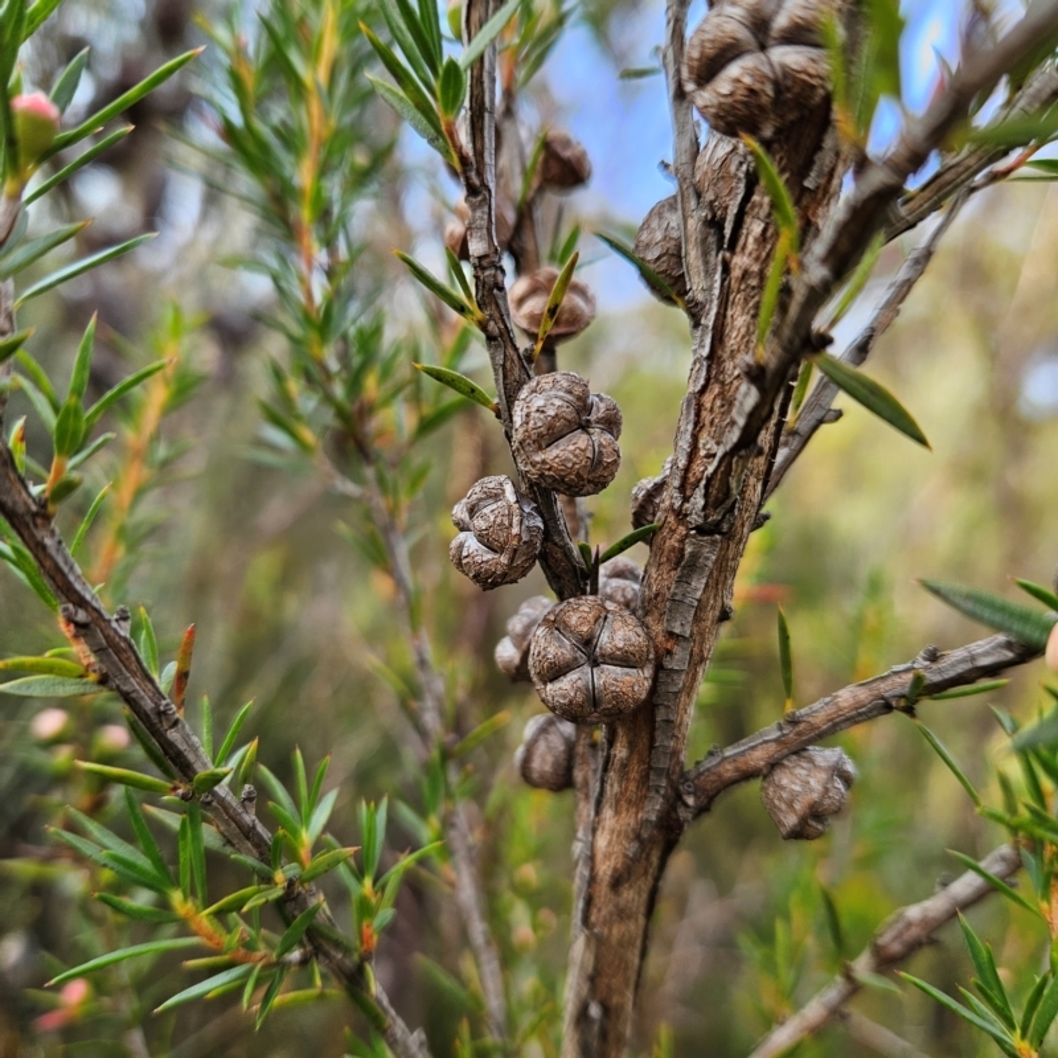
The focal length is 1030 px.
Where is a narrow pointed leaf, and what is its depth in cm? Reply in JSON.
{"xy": [121, 103], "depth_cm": 6.8}
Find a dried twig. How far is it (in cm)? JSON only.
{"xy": [844, 716], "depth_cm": 7.6}
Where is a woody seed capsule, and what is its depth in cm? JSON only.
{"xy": [566, 434], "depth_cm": 6.9}
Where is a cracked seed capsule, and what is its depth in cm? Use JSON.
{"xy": [591, 660], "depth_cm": 7.1}
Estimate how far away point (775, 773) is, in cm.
7.8
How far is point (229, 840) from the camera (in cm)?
7.9
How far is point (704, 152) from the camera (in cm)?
7.1
